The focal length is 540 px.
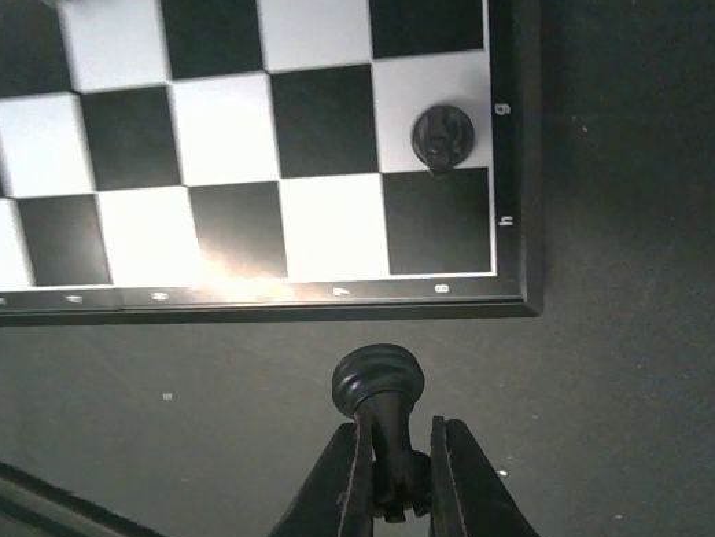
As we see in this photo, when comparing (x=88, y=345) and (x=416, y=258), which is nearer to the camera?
(x=416, y=258)

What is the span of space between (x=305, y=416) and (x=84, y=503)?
0.113 m

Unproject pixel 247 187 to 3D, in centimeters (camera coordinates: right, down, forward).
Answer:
(-3.4, -2.5, 16.9)

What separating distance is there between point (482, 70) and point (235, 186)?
0.268 feet

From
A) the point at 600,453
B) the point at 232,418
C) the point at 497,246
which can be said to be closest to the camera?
the point at 497,246

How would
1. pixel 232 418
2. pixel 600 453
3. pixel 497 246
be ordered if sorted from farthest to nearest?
pixel 232 418, pixel 600 453, pixel 497 246

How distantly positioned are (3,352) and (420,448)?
0.172 metres

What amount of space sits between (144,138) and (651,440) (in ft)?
0.642

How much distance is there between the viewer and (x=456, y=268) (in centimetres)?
16.2

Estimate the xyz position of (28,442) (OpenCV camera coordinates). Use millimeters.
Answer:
(-139, 74, 234)

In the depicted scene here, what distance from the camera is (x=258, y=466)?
21.3 cm

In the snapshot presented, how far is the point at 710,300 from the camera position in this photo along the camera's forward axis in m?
0.164

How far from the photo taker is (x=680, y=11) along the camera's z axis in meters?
0.146

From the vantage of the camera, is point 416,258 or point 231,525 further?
point 231,525

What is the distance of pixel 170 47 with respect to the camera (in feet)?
0.532

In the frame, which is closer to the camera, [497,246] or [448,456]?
[448,456]

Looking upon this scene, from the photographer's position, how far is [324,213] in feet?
0.544

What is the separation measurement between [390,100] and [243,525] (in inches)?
6.96

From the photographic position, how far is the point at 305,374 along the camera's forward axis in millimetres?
199

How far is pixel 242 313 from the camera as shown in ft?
0.592

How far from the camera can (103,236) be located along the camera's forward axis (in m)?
0.183

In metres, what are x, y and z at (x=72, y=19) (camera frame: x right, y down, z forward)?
(-0.087, -0.076, 0.166)

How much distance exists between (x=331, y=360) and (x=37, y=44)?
0.457 ft
